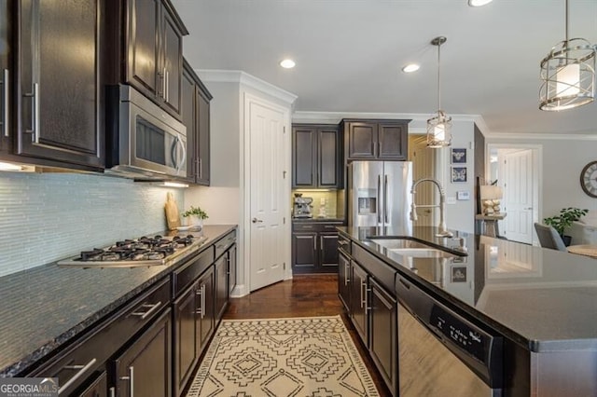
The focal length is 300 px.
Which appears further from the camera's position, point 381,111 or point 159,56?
point 381,111

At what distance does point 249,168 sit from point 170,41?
6.53 feet

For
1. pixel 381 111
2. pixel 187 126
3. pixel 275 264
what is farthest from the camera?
pixel 381 111

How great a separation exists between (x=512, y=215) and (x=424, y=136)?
4.06 m

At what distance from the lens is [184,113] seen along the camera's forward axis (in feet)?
8.90

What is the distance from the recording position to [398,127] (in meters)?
5.24

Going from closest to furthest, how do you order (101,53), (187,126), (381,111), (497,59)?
(101,53) < (187,126) < (497,59) < (381,111)

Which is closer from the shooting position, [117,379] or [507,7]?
[117,379]

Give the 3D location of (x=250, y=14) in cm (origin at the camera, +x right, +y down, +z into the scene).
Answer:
(-40, -155, 252)

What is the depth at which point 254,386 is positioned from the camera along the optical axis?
1978 mm

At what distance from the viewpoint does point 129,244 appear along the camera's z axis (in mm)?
2014

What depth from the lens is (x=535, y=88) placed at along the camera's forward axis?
4.23m

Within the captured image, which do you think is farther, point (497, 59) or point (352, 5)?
point (497, 59)

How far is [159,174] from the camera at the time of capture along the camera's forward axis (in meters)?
1.95

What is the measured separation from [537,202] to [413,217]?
22.0ft

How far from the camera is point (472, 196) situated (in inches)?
221

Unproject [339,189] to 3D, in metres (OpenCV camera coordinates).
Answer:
(0.73, -0.16, 5.39)

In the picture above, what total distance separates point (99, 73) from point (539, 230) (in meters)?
4.98

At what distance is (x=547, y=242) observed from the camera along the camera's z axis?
389cm

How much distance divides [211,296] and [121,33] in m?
1.88

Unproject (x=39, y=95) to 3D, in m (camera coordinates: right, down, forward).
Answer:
(-0.89, -0.35, 1.03)

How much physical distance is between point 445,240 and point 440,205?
38cm

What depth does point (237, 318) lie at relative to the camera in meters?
3.09
